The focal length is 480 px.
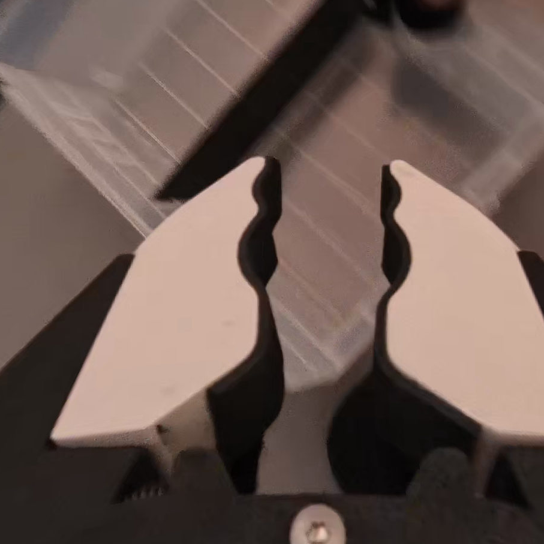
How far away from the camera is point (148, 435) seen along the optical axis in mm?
70

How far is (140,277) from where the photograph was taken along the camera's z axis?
9.3 centimetres

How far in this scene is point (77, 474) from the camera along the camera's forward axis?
6.7cm

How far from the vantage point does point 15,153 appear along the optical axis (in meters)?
0.432

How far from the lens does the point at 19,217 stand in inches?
17.18

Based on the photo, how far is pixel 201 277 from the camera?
0.299ft

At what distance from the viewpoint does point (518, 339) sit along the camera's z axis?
0.074m
